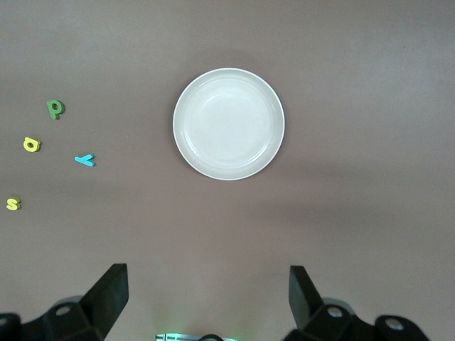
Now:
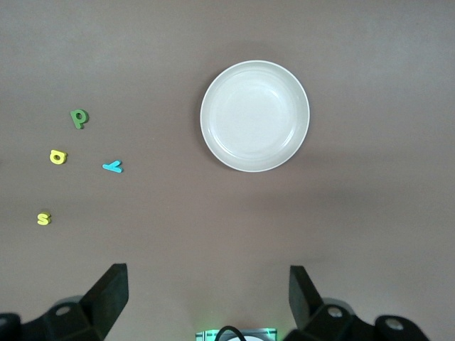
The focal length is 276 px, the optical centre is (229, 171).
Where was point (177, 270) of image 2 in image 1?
[142, 269]
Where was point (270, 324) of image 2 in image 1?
[233, 333]
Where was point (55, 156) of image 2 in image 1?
[28, 144]
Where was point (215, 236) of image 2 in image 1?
[182, 239]
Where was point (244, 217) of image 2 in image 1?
[213, 224]
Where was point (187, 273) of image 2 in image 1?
[151, 273]
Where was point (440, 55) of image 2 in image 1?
[425, 81]
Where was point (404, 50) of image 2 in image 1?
[388, 71]
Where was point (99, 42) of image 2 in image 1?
[80, 35]
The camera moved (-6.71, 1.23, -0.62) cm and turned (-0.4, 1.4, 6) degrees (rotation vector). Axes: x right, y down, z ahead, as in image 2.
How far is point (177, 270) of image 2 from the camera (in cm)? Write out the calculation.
Match in image 1: (142, 269)
Lens distortion: small
With the camera's turn undone = (142, 269) rotated by (0.4, -1.4, -6) degrees = (145, 277)
Parallax in x = 145 − 177 = -32 px
Pixels from centre = 145 − 229 = -84 px
Depth = (focal length × move right − pixels from centre × move ahead) ÷ parallax = (276 × (-6.71) − (-84) × (-0.62)) ÷ (-32) = (-1851.96 − 52.08) ÷ (-32) = -1904.04 ÷ (-32) = 59.5 cm
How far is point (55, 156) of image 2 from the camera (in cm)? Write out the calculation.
Match in image 1: (28, 144)
Lens distortion: small
With the camera's turn undone = (28, 144) rotated by (0.4, -1.4, -6) degrees = (16, 163)
Parallax in x = 16 − 55 = -39 px
Pixels from centre = 16 − 229 = -213 px
Depth = (focal length × move right − pixels from centre × move ahead) ÷ parallax = (276 × (-6.71) − (-213) × (-0.62)) ÷ (-39) = (-1851.96 − 132.06) ÷ (-39) = -1984.02 ÷ (-39) = 50.9 cm
